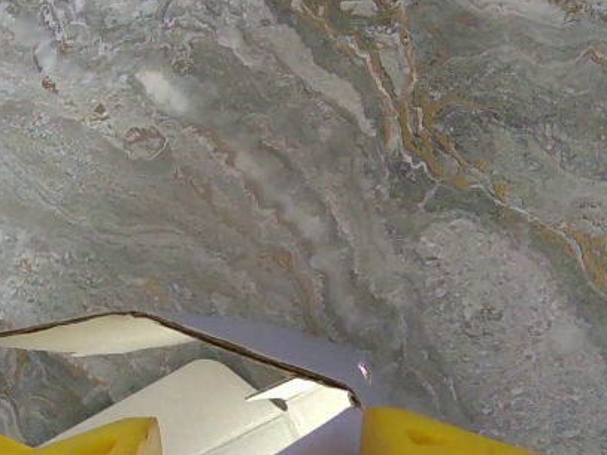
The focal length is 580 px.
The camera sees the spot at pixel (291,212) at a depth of 253 mm.
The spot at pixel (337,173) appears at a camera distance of 250 mm.
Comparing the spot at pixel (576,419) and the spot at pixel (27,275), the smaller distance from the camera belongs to the spot at pixel (576,419).
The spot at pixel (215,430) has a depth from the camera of 243 mm.
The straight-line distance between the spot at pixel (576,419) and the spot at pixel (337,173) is 130 mm.
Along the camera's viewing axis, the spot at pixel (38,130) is 283 mm out.
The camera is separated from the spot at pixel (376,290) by 242 mm.
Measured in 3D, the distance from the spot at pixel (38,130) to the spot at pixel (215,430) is 170 mm.
